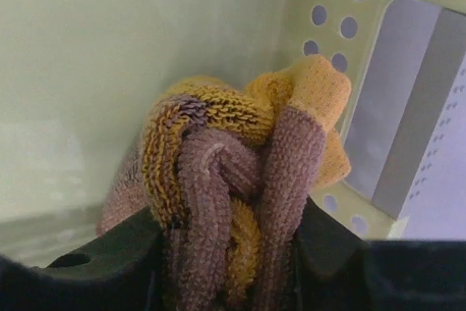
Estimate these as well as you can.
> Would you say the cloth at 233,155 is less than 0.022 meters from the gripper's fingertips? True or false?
False.
